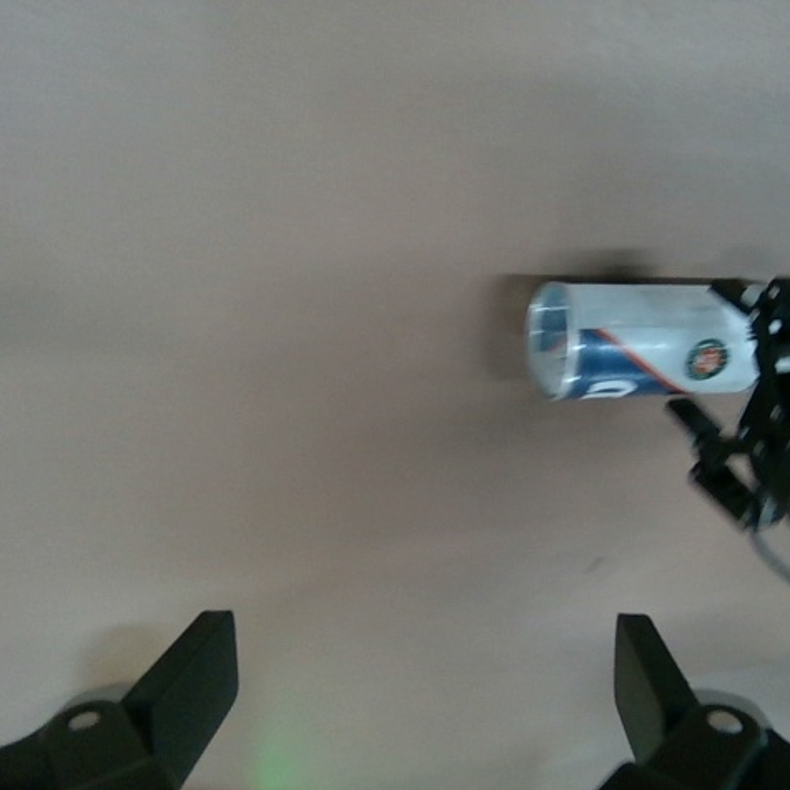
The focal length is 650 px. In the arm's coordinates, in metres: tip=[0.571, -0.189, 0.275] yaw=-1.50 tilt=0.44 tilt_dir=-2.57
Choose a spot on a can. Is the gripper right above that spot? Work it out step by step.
Can: pixel (602, 341)
Spot straight below the gripper: (348, 306)
Offset right in the picture ≈ 0.140 m
Offset up in the picture ≈ -0.009 m
Picture right, in the arm's axes = (cos(yaw), sin(yaw)) = (cos(-1.50), sin(-1.50)) = (0.071, -0.997)
Picture up, in the arm's axes = (-sin(yaw), cos(yaw)) = (0.997, 0.071)
Move = offset right × picture right + offset up × picture up = 0.140 × (0.071, -0.997) + (-0.009) × (0.997, 0.071) = (0.001, -0.140) m
New position = tip + move = (0.571, -0.189) + (0.001, -0.140) = (0.572, -0.329) m
Length of the move = √(0.001² + (-0.140)²) = 0.140 m
Lined up (within 0.02 m)? 0.140 ≥ 0.02, so no
